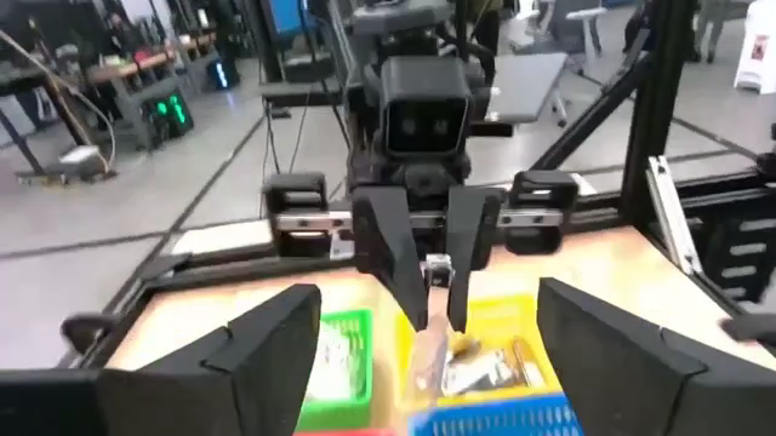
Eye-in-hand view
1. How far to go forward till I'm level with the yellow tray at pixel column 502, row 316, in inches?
Estimated 9.9 in.
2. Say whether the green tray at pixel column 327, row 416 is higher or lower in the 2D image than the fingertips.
The green tray at pixel column 327, row 416 is lower in the 2D image.
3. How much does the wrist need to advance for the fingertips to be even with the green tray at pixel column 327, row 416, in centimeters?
Approx. 15.7 cm.
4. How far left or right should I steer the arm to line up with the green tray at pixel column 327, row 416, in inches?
That's 2.5 in left.
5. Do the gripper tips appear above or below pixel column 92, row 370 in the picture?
The gripper tips appear above pixel column 92, row 370 in the picture.
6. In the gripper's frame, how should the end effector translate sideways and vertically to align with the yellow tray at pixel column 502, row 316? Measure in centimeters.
It's 10.4 cm right and 17.5 cm down in the gripper's frame.
